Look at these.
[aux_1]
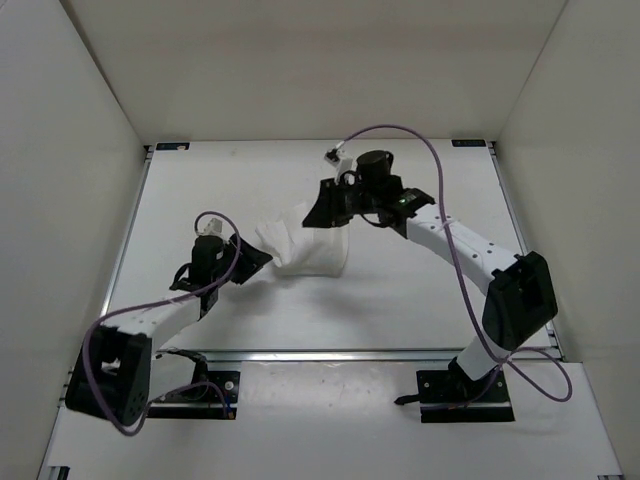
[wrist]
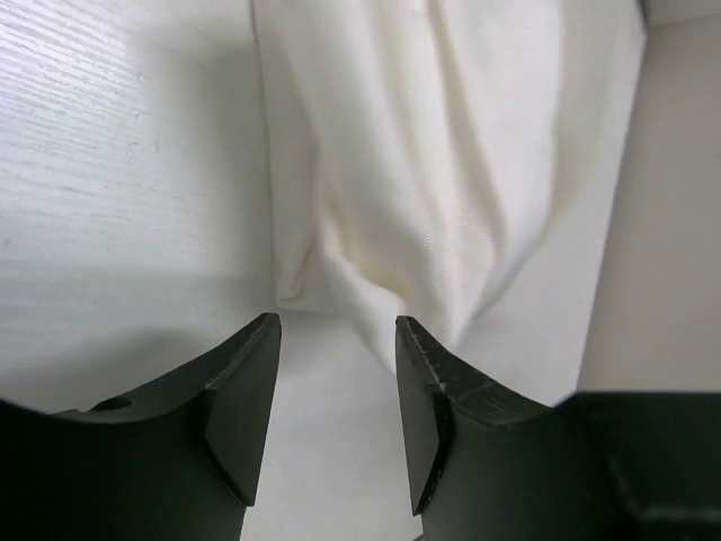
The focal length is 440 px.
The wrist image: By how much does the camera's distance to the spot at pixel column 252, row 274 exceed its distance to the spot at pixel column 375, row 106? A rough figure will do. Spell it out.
Thirty-six millimetres.
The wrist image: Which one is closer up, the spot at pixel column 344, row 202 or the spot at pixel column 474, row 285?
The spot at pixel column 344, row 202.
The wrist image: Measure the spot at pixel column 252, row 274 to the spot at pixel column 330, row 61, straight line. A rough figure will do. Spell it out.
Ninety-six millimetres.
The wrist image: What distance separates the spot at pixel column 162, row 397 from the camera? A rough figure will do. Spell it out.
Seventy-eight millimetres.
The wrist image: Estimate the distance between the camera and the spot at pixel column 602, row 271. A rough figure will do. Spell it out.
Seven hundred fourteen millimetres.
